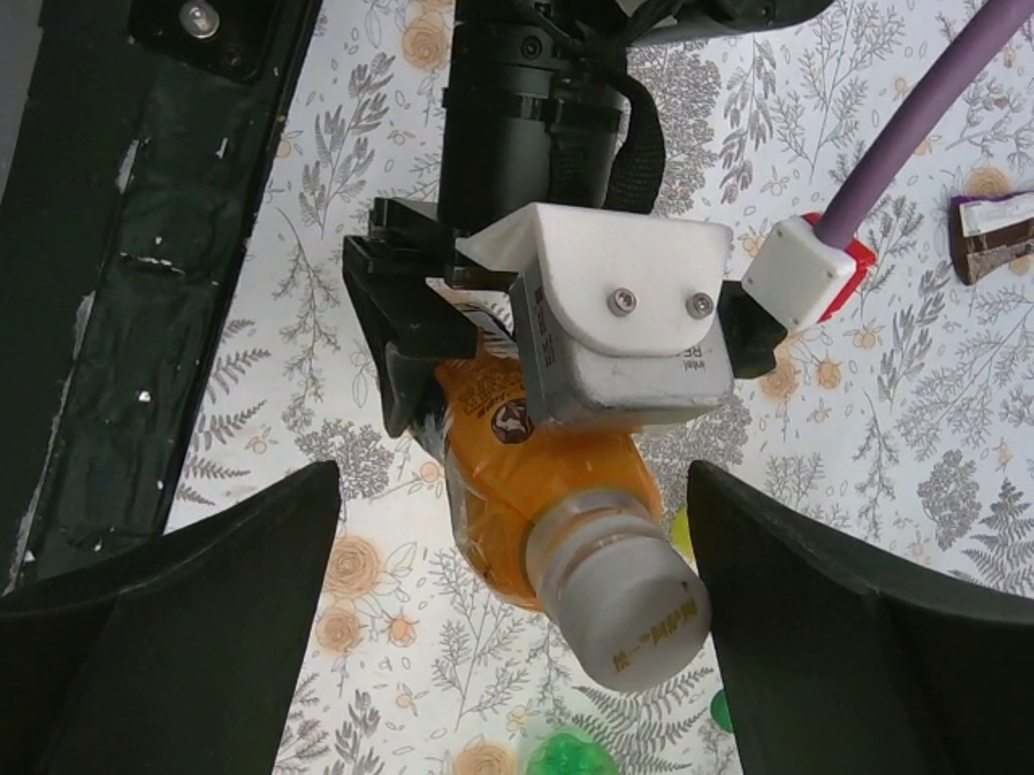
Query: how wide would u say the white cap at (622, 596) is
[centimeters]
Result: Around 2.8cm
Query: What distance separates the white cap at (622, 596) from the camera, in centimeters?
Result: Around 12.1cm
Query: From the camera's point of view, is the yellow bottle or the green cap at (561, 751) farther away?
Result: The green cap
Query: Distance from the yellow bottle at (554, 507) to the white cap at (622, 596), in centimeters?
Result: Around 2.9cm
